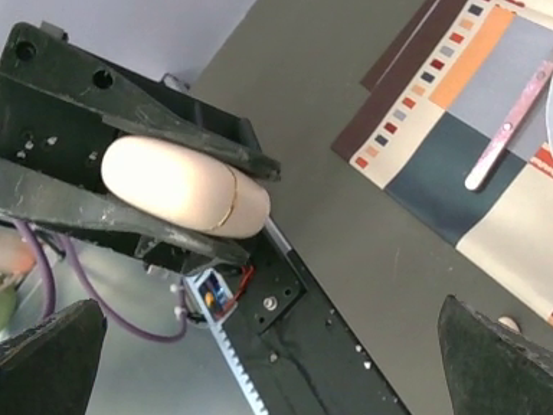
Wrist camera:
The case — real length, in mm? Digits only. -> 56
Tell me if the case would slide into a 10 mm opening without touching the sides. -> No.
So how far away from us is the case in this picture, in mm? Digits only. -> 167
